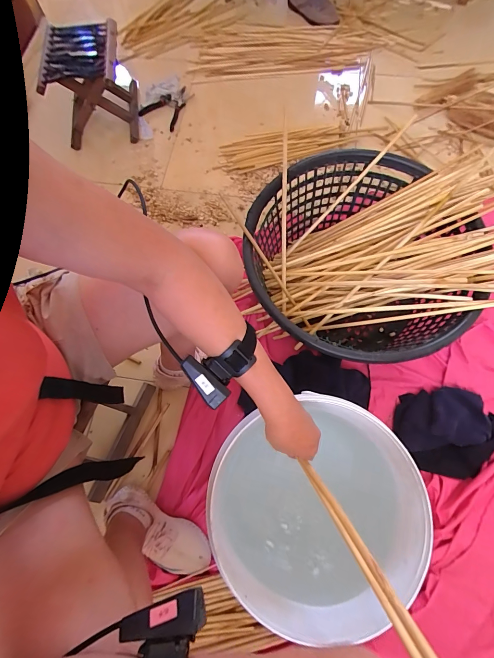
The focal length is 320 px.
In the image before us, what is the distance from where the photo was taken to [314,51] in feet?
3.83

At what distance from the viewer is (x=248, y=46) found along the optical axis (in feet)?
3.95

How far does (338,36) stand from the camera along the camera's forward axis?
121.1 cm

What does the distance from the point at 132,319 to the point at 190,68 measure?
1220 mm

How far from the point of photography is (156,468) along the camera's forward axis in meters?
0.73

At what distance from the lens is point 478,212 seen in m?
0.67

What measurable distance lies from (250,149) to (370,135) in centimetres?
39.1

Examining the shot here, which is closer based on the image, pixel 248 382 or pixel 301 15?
pixel 248 382

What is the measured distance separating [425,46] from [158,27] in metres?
1.03

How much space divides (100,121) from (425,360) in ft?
4.36

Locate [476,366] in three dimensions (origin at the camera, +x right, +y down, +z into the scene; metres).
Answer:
(0.551, 0.090, 0.768)

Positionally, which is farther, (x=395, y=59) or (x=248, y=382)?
(x=395, y=59)

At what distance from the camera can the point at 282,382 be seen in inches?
15.64

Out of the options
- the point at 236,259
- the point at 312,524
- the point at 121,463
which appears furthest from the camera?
the point at 121,463

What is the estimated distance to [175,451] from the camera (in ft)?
2.35

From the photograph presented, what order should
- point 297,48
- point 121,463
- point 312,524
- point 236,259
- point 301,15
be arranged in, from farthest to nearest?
1. point 301,15
2. point 297,48
3. point 121,463
4. point 312,524
5. point 236,259

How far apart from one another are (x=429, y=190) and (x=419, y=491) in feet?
2.01

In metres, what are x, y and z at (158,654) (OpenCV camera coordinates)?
(-0.071, 0.263, 0.259)

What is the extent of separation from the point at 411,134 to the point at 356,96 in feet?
0.85

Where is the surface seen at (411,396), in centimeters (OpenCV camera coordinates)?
(39.1, 16.1, 76.0)

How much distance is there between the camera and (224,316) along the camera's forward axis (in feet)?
1.17

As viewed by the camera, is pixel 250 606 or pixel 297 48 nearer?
pixel 250 606

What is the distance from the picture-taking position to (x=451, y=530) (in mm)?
652
